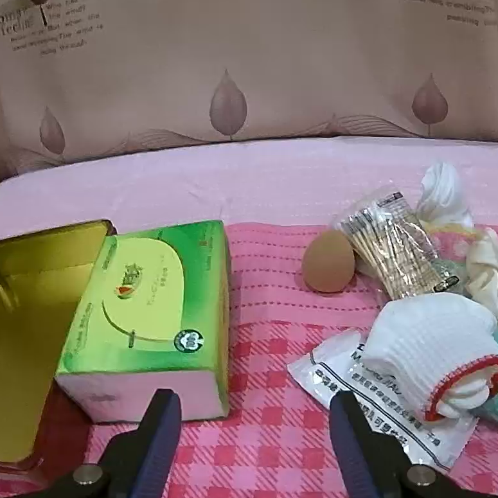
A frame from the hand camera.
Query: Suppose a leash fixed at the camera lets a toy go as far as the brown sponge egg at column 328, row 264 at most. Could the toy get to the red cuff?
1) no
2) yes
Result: 2
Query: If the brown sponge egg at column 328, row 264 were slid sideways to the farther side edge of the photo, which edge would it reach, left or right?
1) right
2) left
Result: 2
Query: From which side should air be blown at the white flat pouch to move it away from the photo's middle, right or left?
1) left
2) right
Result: 1
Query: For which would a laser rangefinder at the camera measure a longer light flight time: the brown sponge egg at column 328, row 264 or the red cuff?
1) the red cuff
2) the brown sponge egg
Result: 2
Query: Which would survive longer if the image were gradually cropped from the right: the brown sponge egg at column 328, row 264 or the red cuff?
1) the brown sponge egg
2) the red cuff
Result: 1
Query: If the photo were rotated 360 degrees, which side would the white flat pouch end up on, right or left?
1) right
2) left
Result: 1
